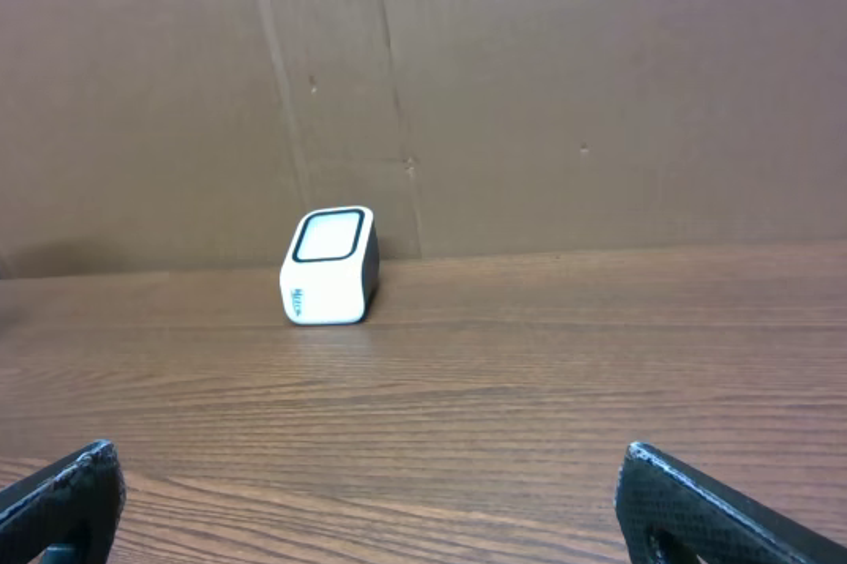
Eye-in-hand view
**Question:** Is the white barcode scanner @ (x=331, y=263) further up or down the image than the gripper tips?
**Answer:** Up

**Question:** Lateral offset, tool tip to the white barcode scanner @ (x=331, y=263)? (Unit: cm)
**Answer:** 3.9 centimetres left

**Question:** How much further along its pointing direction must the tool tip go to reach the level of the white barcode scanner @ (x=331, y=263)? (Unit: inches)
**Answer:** Roughly 16.3 inches

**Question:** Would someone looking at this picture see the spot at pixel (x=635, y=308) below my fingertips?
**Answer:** No

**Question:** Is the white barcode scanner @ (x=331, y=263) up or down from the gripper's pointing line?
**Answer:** Down

